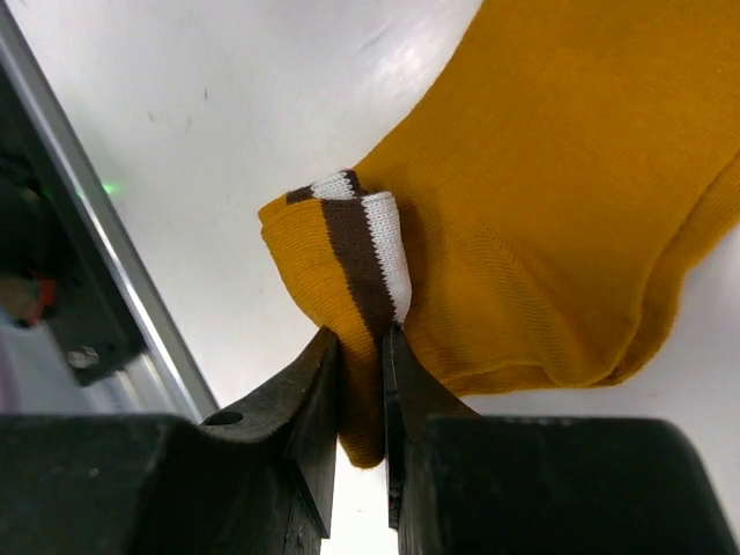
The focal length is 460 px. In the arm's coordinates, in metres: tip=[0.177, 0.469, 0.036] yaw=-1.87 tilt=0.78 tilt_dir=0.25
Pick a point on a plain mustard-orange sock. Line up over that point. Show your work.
Plain mustard-orange sock: pixel (561, 174)
Spot straight below the gripper: (381, 320)
Offset right in the picture ≈ 0.056 m
Offset up in the picture ≈ 0.051 m
Picture right, in the arm's axes = (cos(yaw), sin(yaw)) = (cos(-1.87), sin(-1.87)) = (-0.295, -0.956)
Picture up, in the arm's axes = (-sin(yaw), cos(yaw)) = (0.956, -0.295)
Move = offset right × picture right + offset up × picture up = 0.056 × (-0.295, -0.956) + 0.051 × (0.956, -0.295) = (0.032, -0.069) m
Target = tip + move = (0.177, 0.469) + (0.032, -0.069) = (0.209, 0.400) m
Length of the move = √(0.032² + (-0.069)²) = 0.076 m
Lined up before the move (within 0.02 m)? 0.076 ≥ 0.02, so no
